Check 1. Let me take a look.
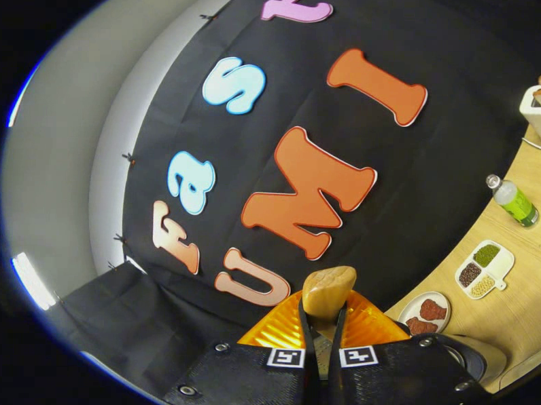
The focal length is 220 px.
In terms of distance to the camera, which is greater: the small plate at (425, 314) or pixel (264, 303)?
pixel (264, 303)
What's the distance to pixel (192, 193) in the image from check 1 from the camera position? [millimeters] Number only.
786
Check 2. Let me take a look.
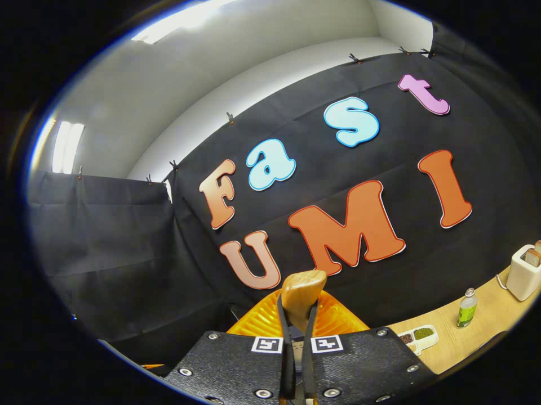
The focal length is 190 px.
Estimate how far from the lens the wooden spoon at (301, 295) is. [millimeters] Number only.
102
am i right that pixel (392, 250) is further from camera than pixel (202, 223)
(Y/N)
N
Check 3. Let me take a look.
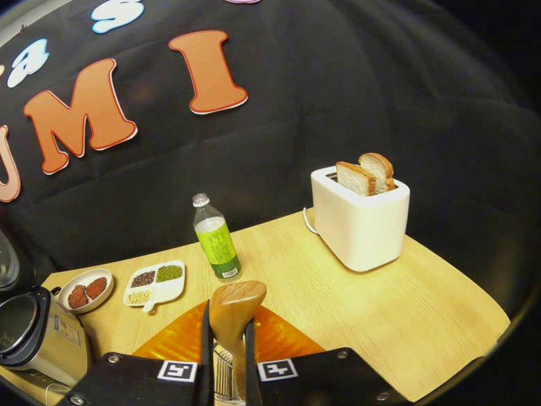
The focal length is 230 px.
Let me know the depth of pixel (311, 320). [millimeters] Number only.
301
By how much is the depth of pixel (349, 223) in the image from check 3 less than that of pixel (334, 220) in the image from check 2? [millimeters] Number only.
250
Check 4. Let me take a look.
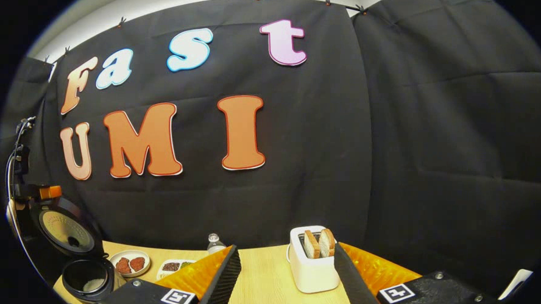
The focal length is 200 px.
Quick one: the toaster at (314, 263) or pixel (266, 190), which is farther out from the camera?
pixel (266, 190)
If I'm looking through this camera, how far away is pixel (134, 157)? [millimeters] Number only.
656
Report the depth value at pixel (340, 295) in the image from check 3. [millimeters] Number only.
339
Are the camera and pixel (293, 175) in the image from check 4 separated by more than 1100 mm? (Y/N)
N
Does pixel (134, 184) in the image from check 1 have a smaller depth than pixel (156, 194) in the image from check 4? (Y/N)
N
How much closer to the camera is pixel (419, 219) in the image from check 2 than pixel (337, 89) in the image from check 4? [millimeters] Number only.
288
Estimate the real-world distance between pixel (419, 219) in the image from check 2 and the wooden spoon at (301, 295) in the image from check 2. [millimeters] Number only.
607
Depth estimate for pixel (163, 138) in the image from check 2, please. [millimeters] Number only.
1201
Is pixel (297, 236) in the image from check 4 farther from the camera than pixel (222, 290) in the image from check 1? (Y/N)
N
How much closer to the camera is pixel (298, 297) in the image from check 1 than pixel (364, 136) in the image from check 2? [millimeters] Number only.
433
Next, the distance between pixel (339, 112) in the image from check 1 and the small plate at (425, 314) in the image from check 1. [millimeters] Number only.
739
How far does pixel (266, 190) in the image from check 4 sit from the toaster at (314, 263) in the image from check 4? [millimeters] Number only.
414
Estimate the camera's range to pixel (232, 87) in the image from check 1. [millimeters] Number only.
612
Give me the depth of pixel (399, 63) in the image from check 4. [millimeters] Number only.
582
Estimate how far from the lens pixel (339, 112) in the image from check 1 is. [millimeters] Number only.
537
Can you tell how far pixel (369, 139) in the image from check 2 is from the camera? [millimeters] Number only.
549
